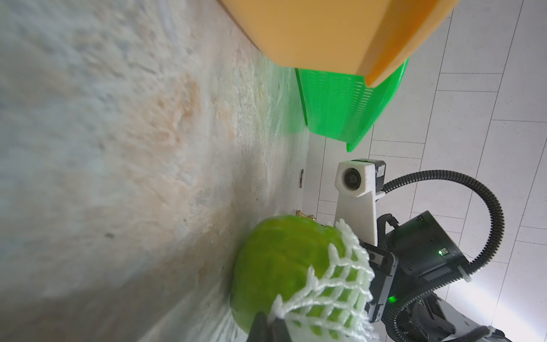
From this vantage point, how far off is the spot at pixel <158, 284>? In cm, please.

6.1 cm.

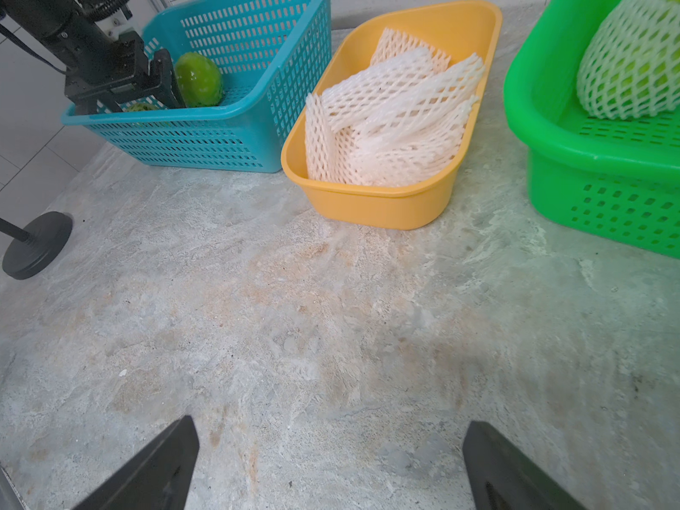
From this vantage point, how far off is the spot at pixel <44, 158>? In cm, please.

54.3 cm.

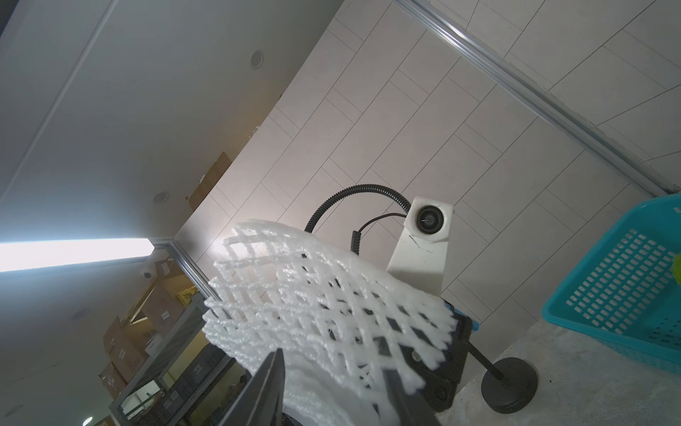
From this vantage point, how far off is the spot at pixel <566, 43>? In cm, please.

48.0 cm.

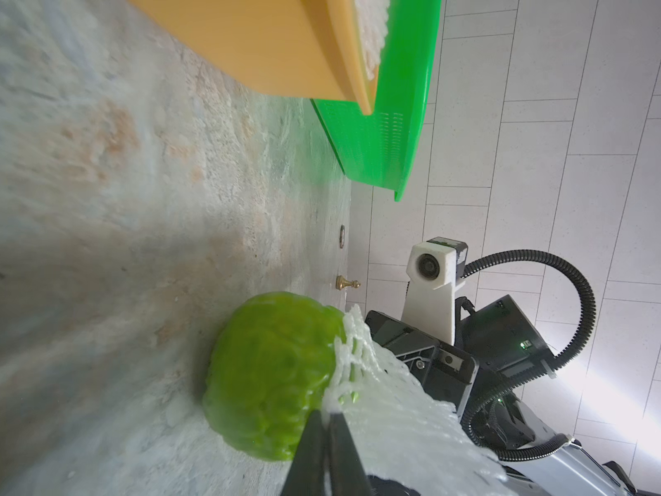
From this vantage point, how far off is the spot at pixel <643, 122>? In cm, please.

52.7 cm.

